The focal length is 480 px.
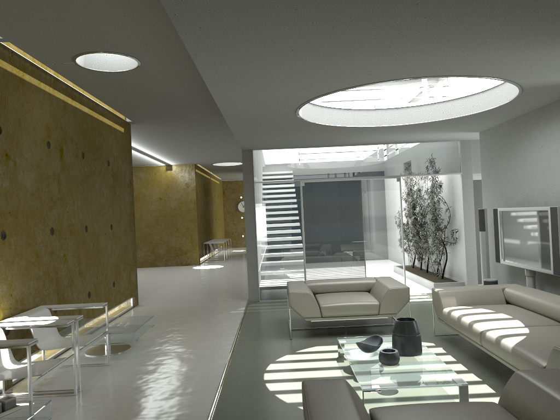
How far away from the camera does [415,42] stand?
3.46 meters

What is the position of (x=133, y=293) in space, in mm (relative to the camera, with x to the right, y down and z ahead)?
(-2589, 1471, 8551)

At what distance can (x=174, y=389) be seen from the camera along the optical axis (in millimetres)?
4343

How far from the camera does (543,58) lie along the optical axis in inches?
156

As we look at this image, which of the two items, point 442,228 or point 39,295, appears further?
point 442,228

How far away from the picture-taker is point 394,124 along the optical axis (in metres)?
6.78

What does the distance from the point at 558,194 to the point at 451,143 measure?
3.13m

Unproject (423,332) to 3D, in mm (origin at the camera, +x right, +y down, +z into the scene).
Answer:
(1759, 1497, 5942)

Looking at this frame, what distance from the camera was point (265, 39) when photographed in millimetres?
3246

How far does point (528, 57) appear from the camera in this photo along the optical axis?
12.9 ft

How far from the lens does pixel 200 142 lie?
1139cm

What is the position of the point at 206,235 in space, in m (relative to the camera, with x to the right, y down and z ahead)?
(-2.68, 0.93, 17.65)

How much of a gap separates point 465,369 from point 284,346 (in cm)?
199

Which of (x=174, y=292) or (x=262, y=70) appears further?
(x=174, y=292)

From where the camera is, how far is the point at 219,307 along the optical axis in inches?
324

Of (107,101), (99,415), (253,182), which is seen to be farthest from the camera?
(253,182)

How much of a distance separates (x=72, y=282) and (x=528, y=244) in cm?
570

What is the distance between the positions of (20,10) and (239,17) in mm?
2258

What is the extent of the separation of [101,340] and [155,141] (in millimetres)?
6247

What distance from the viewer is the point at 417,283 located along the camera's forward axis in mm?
9789

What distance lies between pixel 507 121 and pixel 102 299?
250 inches

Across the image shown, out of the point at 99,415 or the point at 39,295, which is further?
the point at 39,295

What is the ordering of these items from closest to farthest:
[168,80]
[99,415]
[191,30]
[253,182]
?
[191,30], [99,415], [168,80], [253,182]
